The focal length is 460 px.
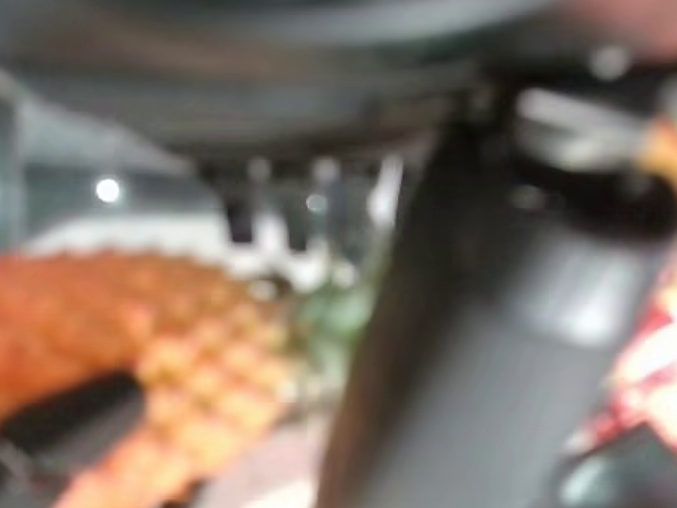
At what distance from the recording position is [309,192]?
0.498 feet

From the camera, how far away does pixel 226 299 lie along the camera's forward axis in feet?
0.55

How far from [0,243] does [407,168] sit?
0.23 meters

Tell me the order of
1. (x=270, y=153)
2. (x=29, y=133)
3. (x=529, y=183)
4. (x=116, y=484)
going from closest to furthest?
1. (x=529, y=183)
2. (x=270, y=153)
3. (x=116, y=484)
4. (x=29, y=133)

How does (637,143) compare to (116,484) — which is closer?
(637,143)

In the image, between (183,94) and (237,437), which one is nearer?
(183,94)

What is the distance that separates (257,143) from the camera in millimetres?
77

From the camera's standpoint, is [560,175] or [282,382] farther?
[282,382]

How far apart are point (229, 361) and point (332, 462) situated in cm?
9.8

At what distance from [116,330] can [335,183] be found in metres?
0.09

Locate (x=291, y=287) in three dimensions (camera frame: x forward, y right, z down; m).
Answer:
(0.186, -0.020, 0.014)

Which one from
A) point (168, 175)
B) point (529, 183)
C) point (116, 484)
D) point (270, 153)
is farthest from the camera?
point (168, 175)

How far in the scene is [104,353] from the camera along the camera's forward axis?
5.47 inches

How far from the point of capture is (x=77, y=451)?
11.3 centimetres

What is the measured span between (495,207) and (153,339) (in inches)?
5.20

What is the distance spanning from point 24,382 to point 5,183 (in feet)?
0.40

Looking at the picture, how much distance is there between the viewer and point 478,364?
0.05 metres

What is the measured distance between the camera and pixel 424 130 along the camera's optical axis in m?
0.07

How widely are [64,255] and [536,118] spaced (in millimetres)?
162

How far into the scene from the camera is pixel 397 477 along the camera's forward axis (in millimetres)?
59

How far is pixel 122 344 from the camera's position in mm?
142

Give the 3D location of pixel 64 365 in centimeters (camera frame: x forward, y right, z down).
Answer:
(13.3, -8.3, 3.4)

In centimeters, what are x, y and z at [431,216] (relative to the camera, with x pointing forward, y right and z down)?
(5.1, 1.0, -0.4)
